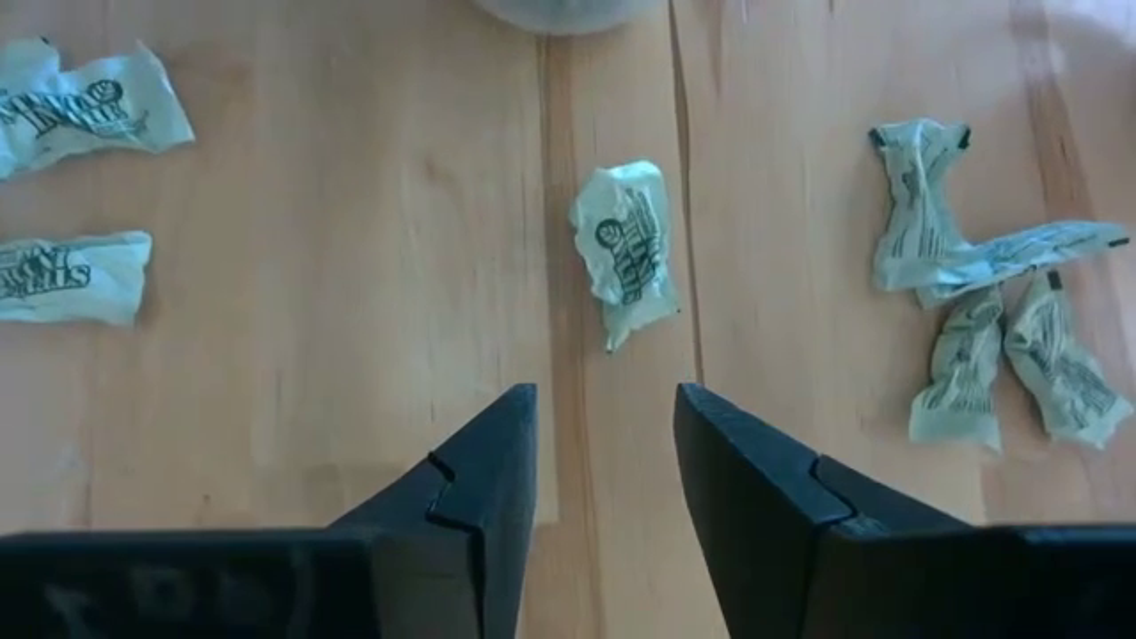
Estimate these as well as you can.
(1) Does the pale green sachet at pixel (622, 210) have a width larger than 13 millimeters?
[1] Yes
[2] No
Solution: [1] Yes
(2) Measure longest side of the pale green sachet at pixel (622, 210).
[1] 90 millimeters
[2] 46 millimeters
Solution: [2] 46 millimeters
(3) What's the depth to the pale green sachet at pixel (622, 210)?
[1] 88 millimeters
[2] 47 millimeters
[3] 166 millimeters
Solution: [3] 166 millimeters
